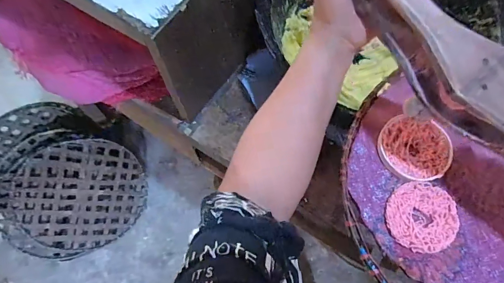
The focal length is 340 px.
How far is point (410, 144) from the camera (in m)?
0.404
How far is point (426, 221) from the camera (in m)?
0.378
